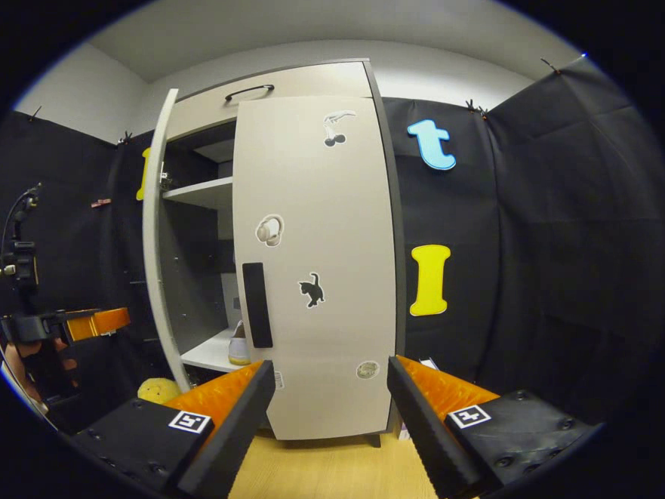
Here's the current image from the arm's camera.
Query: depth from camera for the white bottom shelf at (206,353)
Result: I'd estimate 49.7 centimeters.
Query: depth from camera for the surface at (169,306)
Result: I'd estimate 44.9 centimeters.
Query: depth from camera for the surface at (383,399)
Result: I'd estimate 39.7 centimeters.
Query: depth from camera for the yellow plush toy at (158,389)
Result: I'd estimate 52.8 centimeters.
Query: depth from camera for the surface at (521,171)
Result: I'd estimate 75.6 centimeters.
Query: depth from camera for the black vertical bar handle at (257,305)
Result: I'd estimate 37.0 centimeters.
